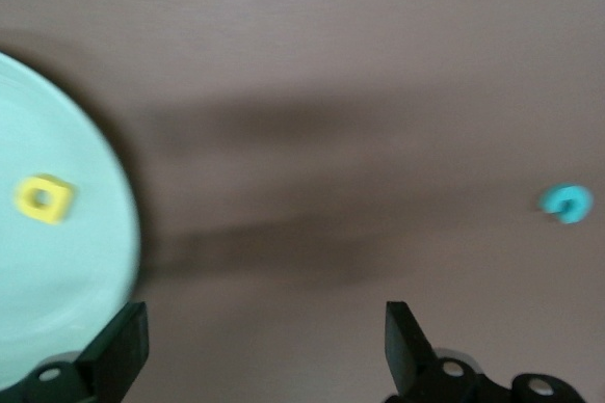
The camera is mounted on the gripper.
To line up with the gripper, should the green plate at (x=48, y=254) travel right or left across the picture? Right
Is the small yellow letter offset to the right relative to the end effector? Reply YES or NO. NO
Does forward motion of 11 cm put the gripper's fingertips on the near side of the point level with the small yellow letter? Reply YES or NO. NO
